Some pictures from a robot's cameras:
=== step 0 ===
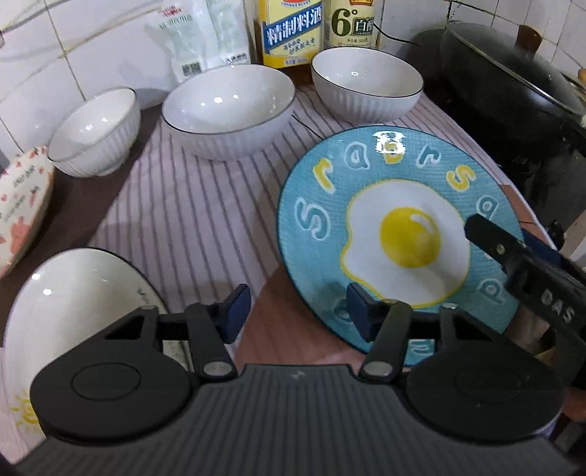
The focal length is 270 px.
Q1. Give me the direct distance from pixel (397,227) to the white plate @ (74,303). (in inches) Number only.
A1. 10.9

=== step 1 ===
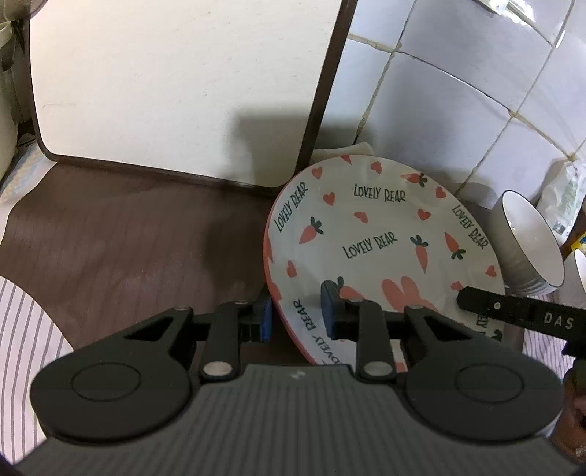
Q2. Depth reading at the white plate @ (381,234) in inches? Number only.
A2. 8.5

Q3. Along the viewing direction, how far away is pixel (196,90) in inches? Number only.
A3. 6.5

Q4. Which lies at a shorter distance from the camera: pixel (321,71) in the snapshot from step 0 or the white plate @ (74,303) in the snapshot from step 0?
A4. white plate @ (74,303) in the snapshot from step 0

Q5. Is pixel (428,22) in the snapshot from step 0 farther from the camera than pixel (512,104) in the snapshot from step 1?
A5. yes

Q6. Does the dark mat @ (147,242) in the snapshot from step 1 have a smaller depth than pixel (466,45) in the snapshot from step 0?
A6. yes

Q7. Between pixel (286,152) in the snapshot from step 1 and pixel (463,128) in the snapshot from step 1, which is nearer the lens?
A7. pixel (286,152) in the snapshot from step 1

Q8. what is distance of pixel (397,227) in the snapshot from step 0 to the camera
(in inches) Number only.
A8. 8.2

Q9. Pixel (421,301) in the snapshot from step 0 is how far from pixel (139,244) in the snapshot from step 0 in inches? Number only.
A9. 9.0

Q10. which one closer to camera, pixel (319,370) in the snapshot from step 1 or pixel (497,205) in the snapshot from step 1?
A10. pixel (319,370) in the snapshot from step 1

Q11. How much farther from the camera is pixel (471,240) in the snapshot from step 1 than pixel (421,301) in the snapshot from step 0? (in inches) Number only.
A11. 1.5

